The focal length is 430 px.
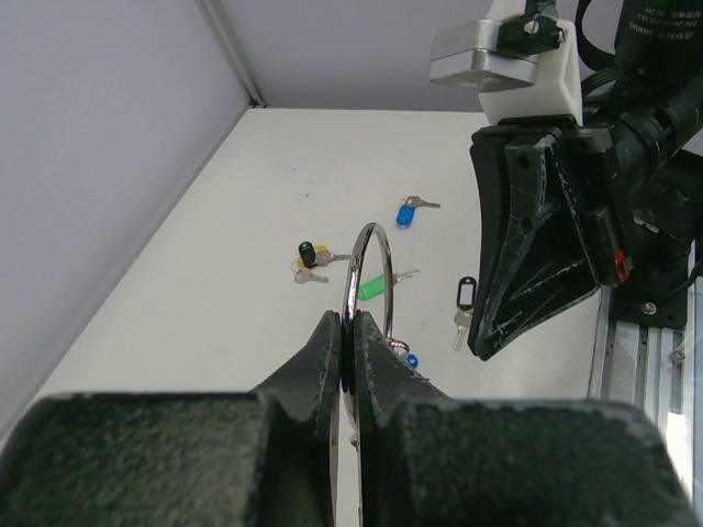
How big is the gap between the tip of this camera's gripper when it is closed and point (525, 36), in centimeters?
14.8

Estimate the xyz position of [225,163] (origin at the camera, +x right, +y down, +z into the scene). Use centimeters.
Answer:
(-24.5, -20.3, 83.3)

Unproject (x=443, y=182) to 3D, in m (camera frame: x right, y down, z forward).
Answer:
(0.138, -0.129, 0.652)

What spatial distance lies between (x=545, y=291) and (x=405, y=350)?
27.8 centimetres

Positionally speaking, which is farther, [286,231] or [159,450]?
[286,231]

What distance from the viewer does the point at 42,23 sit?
0.584 meters

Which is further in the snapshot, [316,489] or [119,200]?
[119,200]

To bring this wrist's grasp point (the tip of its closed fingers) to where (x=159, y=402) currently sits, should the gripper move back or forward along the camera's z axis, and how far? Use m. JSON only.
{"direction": "back", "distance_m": 0.115}

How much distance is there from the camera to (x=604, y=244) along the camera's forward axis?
22.5 centimetres

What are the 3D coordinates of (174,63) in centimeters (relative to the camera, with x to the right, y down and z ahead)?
(-32.4, -37.4, 77.8)

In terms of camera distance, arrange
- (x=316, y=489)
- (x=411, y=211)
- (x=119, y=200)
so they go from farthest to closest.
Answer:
(x=119, y=200) > (x=411, y=211) > (x=316, y=489)

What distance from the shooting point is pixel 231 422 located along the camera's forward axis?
3.3 cm

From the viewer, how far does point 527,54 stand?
200 millimetres

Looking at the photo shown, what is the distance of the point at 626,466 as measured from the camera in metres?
0.031

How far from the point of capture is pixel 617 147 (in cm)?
22.5

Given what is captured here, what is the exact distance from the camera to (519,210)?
8.90 inches

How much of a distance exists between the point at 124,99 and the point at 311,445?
0.813 m

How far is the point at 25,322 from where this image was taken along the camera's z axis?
62.8cm

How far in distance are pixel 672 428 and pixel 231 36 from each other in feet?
3.092

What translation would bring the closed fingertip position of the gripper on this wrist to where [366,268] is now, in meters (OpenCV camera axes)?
(0.020, -0.017, 0.448)

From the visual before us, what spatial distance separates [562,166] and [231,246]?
1.874ft

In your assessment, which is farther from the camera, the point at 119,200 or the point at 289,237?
the point at 119,200

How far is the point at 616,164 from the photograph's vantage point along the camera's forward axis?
0.209 metres

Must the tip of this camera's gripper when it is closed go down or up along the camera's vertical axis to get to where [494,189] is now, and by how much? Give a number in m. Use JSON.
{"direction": "up", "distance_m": 0.062}

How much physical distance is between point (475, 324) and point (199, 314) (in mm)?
487

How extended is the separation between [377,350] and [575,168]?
0.551ft

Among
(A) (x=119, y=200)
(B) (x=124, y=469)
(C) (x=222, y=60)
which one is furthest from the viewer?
(C) (x=222, y=60)
